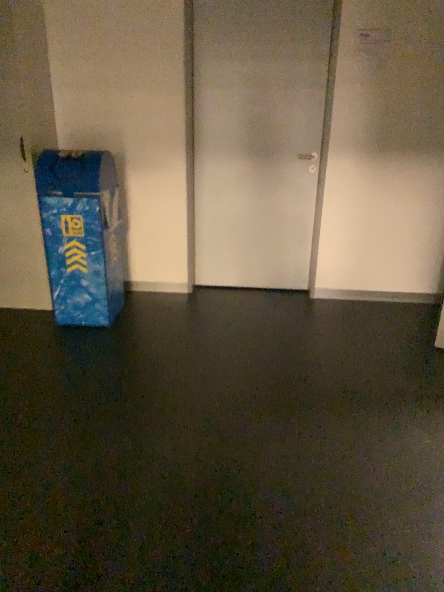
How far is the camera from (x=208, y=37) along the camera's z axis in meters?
3.24

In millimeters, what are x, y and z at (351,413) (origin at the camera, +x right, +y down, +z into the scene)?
(634, 605, 2406)

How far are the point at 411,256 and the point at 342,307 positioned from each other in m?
0.62

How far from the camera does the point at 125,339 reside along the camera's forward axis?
3.09m

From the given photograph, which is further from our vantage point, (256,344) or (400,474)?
(256,344)

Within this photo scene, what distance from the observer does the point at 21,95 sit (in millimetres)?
3025

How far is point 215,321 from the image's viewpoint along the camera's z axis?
335 cm

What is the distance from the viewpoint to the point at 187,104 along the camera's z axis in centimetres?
341

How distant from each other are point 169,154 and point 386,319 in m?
1.87

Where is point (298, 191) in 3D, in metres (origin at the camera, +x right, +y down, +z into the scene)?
(0.56, -0.71, 3.58)

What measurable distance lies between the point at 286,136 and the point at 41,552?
9.32 feet

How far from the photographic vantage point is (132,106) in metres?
3.31

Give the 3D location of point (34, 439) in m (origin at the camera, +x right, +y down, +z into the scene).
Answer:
(-0.82, 0.66, 2.19)

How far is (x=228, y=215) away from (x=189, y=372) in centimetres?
141

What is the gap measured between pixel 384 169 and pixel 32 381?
2.58 m

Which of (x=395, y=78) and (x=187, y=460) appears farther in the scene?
(x=395, y=78)

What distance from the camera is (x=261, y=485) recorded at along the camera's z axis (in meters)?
1.95

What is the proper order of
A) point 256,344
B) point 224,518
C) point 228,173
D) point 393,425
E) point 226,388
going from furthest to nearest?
point 228,173 → point 256,344 → point 226,388 → point 393,425 → point 224,518

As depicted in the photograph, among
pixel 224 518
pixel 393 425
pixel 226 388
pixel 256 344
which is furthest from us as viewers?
pixel 256 344

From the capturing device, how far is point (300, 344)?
3.05 meters

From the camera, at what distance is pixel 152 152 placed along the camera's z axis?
3.41 metres

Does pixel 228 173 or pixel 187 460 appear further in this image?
pixel 228 173

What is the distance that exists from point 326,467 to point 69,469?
1.06 meters
